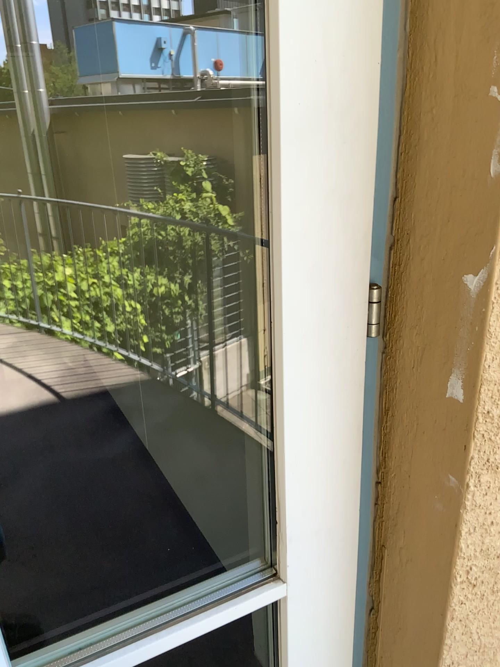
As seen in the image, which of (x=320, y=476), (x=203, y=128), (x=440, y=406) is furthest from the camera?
(x=203, y=128)

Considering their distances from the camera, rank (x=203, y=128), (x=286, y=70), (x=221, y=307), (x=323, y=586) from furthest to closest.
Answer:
1. (x=221, y=307)
2. (x=203, y=128)
3. (x=323, y=586)
4. (x=286, y=70)

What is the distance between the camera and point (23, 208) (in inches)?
132

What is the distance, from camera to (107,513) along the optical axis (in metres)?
2.32

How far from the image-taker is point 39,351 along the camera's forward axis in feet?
12.0

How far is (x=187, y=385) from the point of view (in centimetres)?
198

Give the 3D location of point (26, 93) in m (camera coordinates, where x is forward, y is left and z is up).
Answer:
(3.18, 1.27, 1.33)

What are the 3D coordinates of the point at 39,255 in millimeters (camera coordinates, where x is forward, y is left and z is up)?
(3350, 1262, 426)

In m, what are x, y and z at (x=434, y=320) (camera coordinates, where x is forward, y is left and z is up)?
(0.65, -0.22, 0.01)

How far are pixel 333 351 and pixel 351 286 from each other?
0.08 m

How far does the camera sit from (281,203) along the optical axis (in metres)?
0.60

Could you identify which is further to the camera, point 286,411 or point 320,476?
point 320,476

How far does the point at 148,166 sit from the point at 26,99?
69.5 inches

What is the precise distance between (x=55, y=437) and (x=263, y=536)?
1.90 metres

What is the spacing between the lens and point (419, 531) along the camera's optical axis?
762 mm

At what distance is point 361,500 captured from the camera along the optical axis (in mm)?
856

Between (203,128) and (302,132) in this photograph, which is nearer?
(302,132)

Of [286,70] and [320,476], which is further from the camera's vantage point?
[320,476]

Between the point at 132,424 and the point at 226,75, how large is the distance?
184 centimetres

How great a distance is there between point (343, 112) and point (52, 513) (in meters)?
2.21

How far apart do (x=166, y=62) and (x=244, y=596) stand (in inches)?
52.8

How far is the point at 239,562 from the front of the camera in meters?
1.82

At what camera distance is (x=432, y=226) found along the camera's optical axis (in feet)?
2.07
